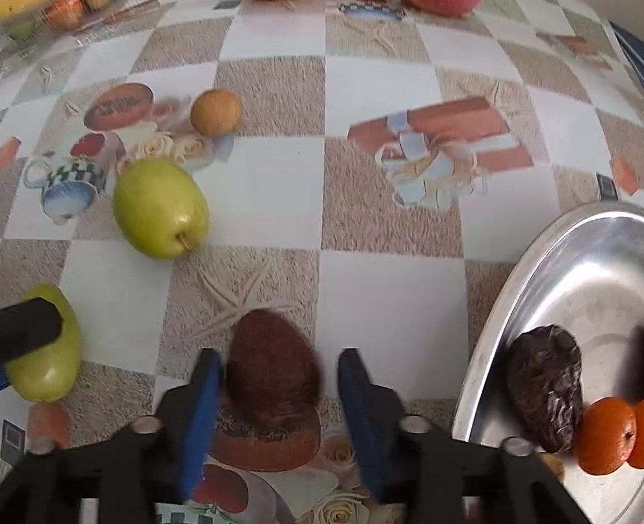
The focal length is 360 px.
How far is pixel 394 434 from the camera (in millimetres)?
80

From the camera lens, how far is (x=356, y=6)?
21.7 centimetres

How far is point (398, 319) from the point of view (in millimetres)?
142

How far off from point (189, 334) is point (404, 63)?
7.42 inches

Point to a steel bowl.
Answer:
(624,240)

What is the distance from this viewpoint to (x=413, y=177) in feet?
0.53

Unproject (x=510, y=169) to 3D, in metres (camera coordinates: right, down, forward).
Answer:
(0.100, -0.048, 0.164)

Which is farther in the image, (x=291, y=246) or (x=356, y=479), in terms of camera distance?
(x=291, y=246)

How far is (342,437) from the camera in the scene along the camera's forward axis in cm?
12.5

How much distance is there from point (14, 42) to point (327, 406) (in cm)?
49.8

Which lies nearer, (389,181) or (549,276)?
(549,276)

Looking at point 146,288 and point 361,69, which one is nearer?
point 146,288

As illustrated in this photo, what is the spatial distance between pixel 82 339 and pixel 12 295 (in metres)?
0.06

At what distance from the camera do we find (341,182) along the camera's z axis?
0.16 meters

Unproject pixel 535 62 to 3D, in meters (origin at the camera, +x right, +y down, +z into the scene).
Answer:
(0.162, -0.144, 0.196)

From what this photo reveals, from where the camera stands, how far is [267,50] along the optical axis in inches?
7.46

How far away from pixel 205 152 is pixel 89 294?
9.2 centimetres

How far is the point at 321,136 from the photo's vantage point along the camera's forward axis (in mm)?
169

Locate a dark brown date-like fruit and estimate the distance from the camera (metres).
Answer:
(272, 369), 0.113 metres

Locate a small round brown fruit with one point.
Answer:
[215, 113]
